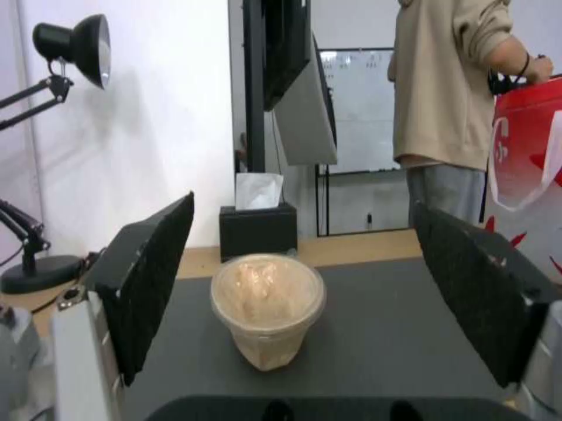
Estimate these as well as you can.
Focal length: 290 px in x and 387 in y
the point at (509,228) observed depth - 23 in
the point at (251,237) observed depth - 29 in
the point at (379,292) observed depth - 22 in
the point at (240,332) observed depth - 12 in
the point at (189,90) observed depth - 33 in
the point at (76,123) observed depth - 31 in
